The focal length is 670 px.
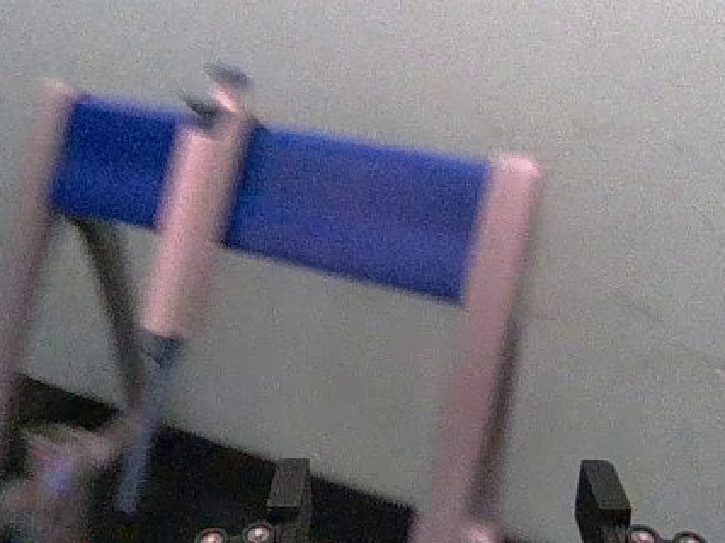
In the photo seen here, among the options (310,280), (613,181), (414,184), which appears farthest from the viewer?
(310,280)

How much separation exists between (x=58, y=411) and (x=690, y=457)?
0.49 m

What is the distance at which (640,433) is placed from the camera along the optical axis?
421 mm

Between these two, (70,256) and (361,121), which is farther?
(70,256)

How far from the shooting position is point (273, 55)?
462 mm

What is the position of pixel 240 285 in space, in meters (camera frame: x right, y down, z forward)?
(-0.091, 0.010, 0.516)

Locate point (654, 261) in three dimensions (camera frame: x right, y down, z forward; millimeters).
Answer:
(178, -6, 395)

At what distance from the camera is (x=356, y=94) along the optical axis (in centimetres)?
44.5

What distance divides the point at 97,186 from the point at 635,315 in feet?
1.08

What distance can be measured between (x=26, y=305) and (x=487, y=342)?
0.28m

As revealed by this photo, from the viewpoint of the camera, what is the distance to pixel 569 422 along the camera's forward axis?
1.434 ft

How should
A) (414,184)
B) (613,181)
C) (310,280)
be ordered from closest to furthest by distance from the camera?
(414,184)
(613,181)
(310,280)

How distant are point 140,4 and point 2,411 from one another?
0.29m

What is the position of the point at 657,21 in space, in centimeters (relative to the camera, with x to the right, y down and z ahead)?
(16.7, -14.2, 36.4)

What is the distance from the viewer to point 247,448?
549mm

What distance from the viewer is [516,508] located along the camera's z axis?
1.522ft

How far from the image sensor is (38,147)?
0.40 meters

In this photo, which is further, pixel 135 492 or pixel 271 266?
pixel 271 266

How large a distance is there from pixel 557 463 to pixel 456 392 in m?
0.18

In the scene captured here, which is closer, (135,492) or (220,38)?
(135,492)

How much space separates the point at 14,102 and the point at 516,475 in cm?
49.2

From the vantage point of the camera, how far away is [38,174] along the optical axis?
401 mm

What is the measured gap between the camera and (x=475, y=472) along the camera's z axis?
0.31 metres
